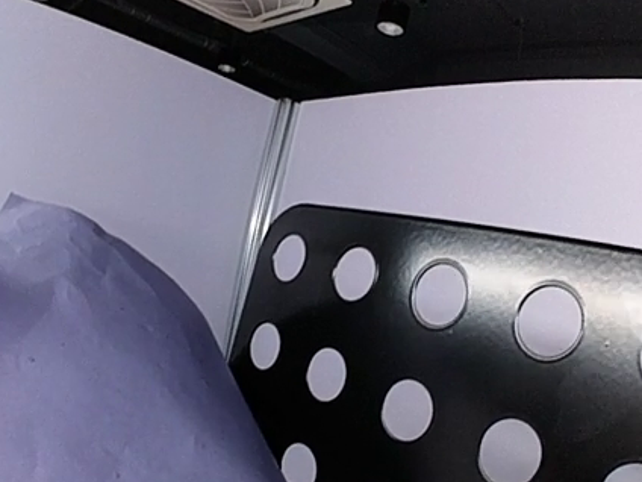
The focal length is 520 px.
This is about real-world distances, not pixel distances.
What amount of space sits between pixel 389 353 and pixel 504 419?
0.052 metres

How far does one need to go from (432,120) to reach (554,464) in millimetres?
588

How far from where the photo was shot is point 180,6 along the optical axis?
3077 mm

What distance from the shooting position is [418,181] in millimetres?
667

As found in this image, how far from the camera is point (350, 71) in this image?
12.651 feet

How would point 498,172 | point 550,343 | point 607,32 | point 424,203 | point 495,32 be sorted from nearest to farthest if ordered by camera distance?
point 550,343, point 498,172, point 424,203, point 607,32, point 495,32

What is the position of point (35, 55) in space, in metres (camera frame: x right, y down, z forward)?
(-0.370, -0.248, 0.576)

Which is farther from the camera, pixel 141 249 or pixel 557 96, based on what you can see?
pixel 141 249

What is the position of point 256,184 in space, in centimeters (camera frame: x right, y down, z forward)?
(-10.8, -9.6, 86.3)

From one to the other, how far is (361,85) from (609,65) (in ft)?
6.057

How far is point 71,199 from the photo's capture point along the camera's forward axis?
2.107 feet

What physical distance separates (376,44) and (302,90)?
64.9 cm

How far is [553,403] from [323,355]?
0.329ft

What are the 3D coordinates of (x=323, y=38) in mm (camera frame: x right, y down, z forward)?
(16, -1495, 3628)

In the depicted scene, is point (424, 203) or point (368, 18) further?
point (368, 18)

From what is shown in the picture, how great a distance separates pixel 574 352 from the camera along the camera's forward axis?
138mm

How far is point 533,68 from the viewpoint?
3369 millimetres

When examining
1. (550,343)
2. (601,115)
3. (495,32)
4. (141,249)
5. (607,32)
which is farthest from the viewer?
(495,32)

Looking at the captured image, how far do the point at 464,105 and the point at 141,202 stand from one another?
0.465 m

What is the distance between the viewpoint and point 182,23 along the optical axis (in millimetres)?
3295

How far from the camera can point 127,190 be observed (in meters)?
0.700

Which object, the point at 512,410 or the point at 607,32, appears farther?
the point at 607,32

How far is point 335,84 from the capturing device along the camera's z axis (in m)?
3.878
